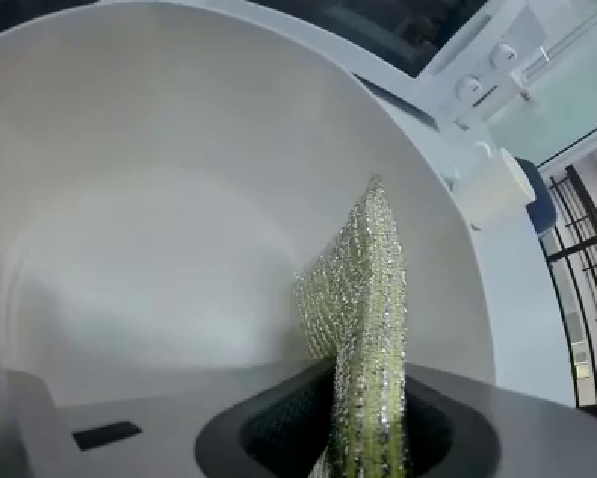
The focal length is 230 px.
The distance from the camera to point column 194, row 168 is 0.156 m.
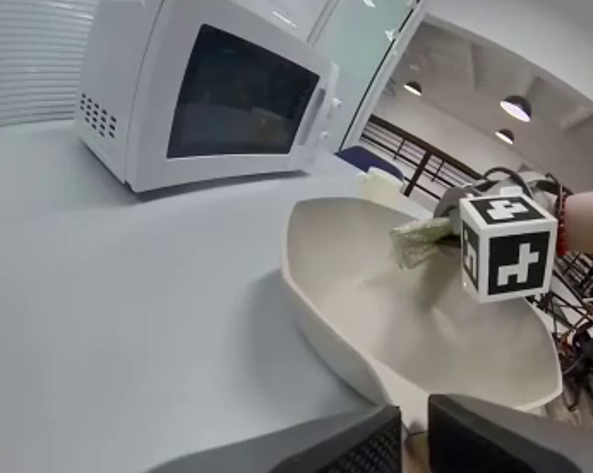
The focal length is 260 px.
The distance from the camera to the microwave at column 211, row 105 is 0.352 m.
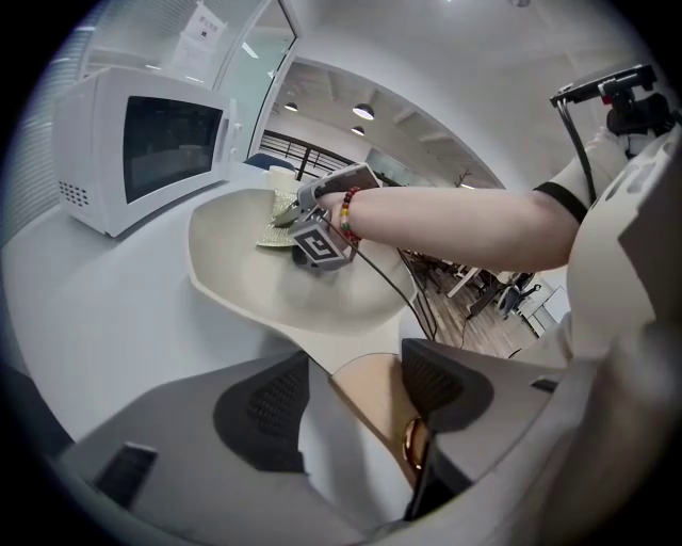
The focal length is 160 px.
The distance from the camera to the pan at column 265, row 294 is 0.213 m.
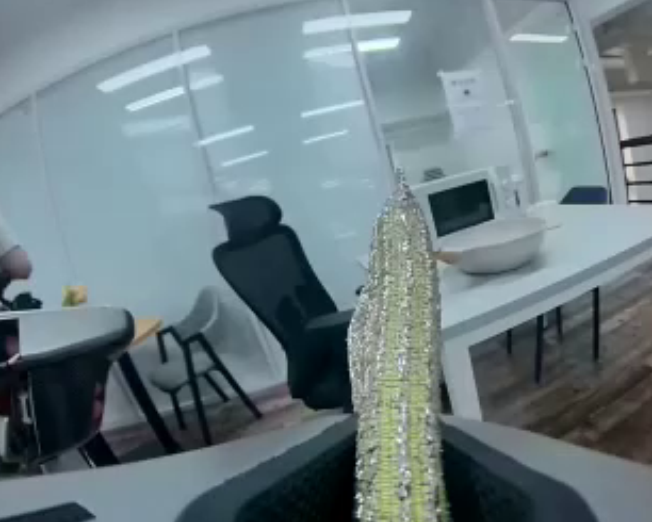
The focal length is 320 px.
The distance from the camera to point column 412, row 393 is 0.070 m.
